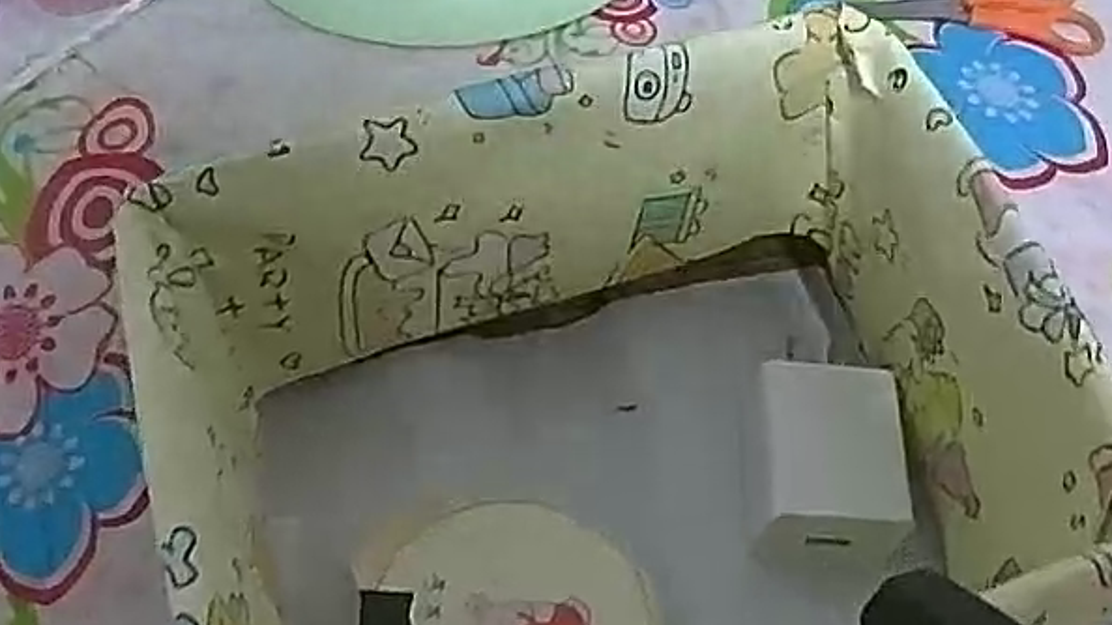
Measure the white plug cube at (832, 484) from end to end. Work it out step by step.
Actual size ≈ 5.1 cm
Edges: (832, 363), (832, 556)
Size in the image = 556 − 363 = 193 px
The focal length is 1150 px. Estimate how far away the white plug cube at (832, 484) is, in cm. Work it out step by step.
Depth = focal length × actual size ÷ size in the image = 1150 × 5.1 ÷ 193 = 30.4 cm
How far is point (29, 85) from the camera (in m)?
0.412
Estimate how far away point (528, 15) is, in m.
0.406
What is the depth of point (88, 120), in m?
0.400
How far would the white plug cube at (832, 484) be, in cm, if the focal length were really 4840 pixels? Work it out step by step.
Depth = focal length × actual size ÷ size in the image = 4840 × 5.1 ÷ 193 = 127.9 cm
